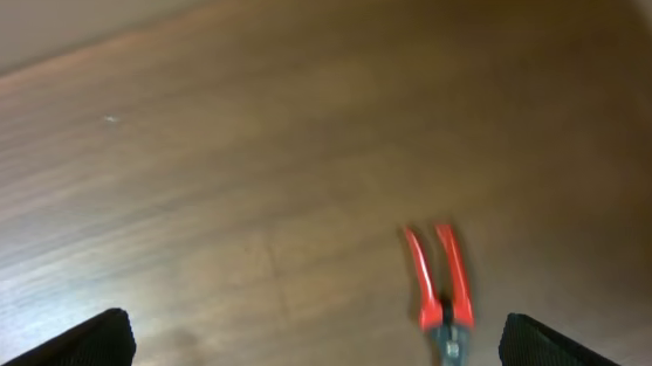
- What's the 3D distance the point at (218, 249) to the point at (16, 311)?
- 215 millimetres
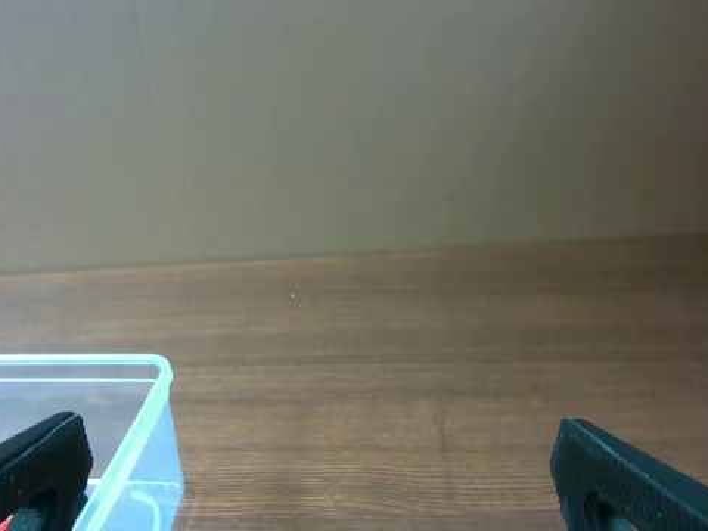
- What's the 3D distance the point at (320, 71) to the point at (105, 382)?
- 402 millimetres
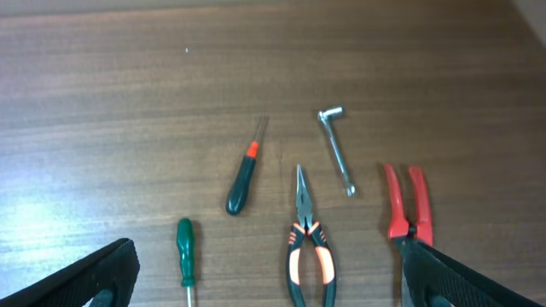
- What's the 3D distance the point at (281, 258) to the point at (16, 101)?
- 434 millimetres
